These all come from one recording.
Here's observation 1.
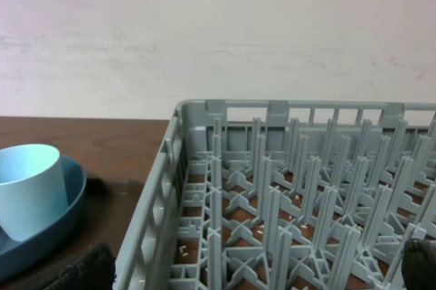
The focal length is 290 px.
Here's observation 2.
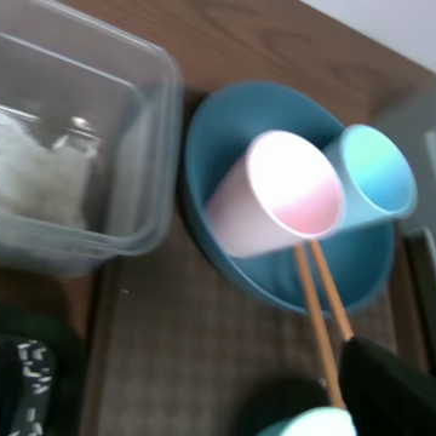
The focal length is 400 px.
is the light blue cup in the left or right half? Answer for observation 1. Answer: left
